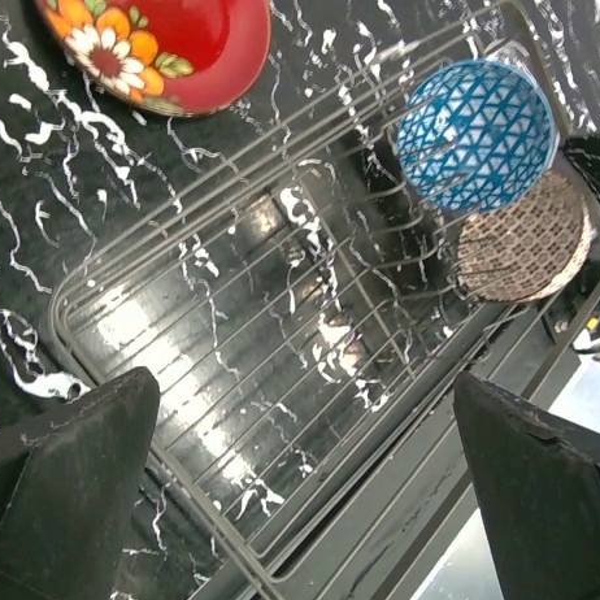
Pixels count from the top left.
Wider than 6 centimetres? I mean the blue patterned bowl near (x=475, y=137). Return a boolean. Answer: True
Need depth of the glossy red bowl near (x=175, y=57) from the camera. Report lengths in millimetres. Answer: 344 millimetres.
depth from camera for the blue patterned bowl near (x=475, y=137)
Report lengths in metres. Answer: 0.391 metres.
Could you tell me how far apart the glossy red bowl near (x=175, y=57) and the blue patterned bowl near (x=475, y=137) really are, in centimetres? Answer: 22.8 centimetres.
